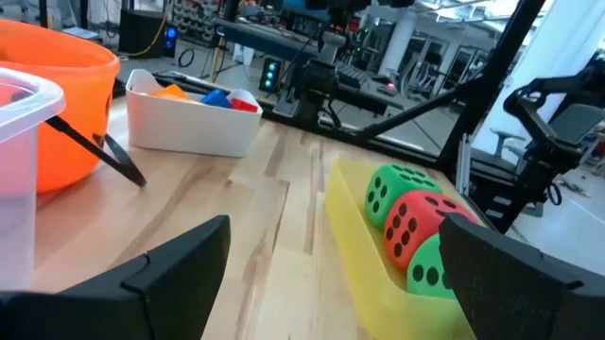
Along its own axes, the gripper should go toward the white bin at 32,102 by 14.6cm left and 3.7cm up.
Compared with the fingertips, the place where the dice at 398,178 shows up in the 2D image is higher.
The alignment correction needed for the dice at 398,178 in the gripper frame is 11.2cm right and 9.0cm down.
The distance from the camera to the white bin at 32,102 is 15.1cm.
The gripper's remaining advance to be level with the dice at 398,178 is 28.1cm.
